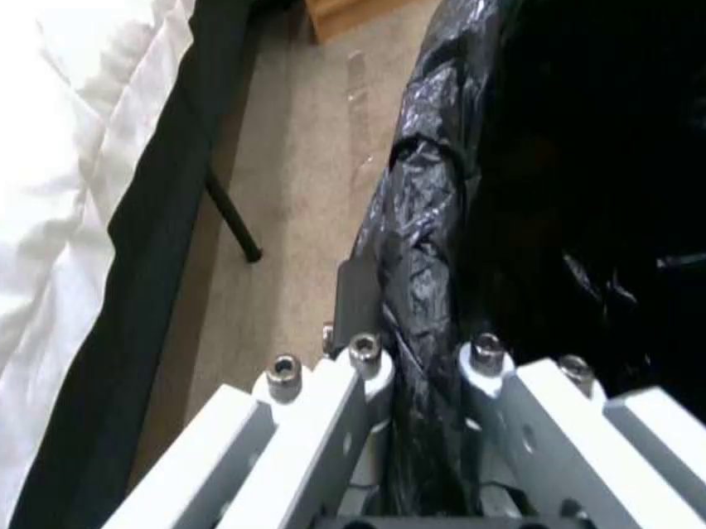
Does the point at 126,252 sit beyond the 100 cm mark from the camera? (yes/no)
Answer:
No
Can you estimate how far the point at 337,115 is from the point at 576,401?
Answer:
92.5 cm
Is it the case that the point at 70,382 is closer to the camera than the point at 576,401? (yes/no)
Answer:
No
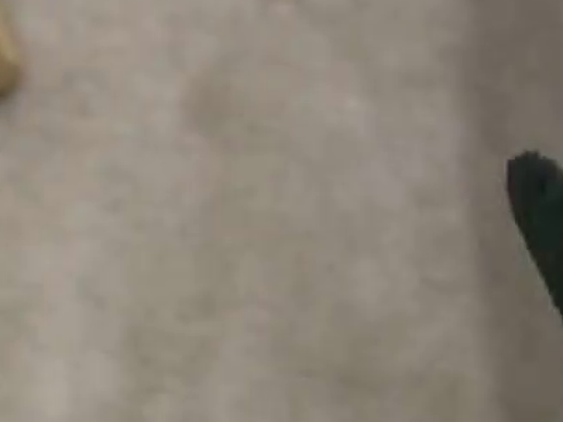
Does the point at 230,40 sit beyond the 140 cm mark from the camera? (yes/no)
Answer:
No
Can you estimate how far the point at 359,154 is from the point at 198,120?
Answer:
12.8 cm
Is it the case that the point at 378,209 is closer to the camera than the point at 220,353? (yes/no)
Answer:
No
